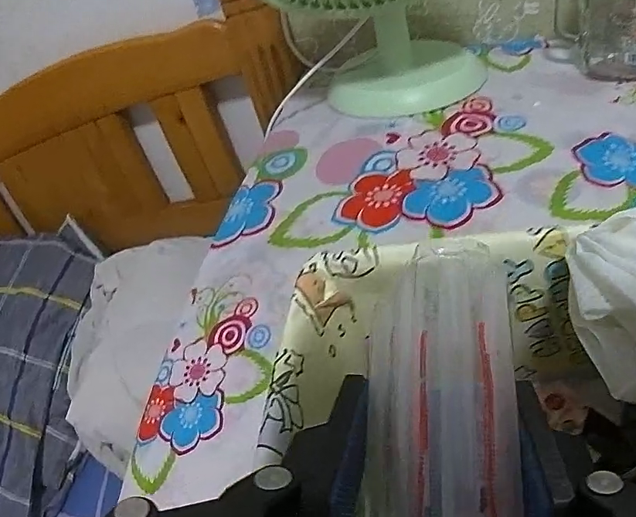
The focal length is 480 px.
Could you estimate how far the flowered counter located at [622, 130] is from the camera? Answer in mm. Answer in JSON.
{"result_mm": 332}

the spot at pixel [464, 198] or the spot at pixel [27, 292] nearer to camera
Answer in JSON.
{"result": "spot at pixel [464, 198]"}

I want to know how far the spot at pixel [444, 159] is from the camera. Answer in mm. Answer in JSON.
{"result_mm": 366}

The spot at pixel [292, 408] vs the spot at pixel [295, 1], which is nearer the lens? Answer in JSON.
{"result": "spot at pixel [292, 408]"}

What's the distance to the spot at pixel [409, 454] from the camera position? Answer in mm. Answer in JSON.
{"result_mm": 89}

